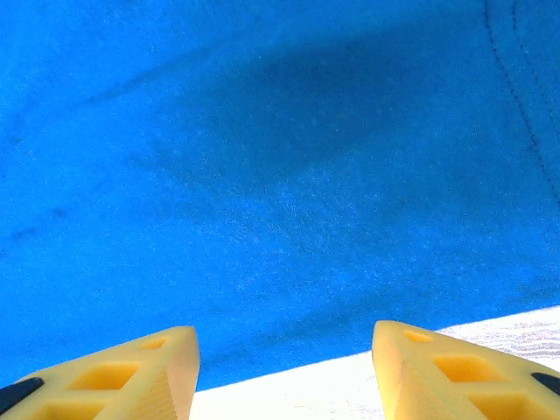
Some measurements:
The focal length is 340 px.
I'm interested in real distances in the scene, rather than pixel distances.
<question>What distance is there between point <539, 374> and point <217, 134>? Round it. Write numbers in words.</question>
<answer>twelve centimetres</answer>
<question>Can you tell how far point <69, 151> is from the camera? Round it. Write numbers in words.</question>
<answer>fifteen centimetres</answer>
<question>How far is point <91, 306> to point <397, 326>? Round it. Write numbers in words.</question>
<answer>fifteen centimetres</answer>
<question>Guess how far point <360, 23> is from the lens. Round it. Write numbers in words.</question>
<answer>eleven centimetres</answer>
<question>Please report the distance between the lens and point <217, 134>. Round it. Write numbers in words.</question>
<answer>thirteen centimetres</answer>
<question>closer to camera: point <397, 326> or point <506, 317>?</question>
<answer>point <397, 326></answer>
<question>Camera distance of point <539, 374>? Round it. Write numbers in words.</question>
<answer>six centimetres</answer>
<question>What's the depth to point <91, 306>? Round it. Write numbers in words.</question>
<answer>seventeen centimetres</answer>
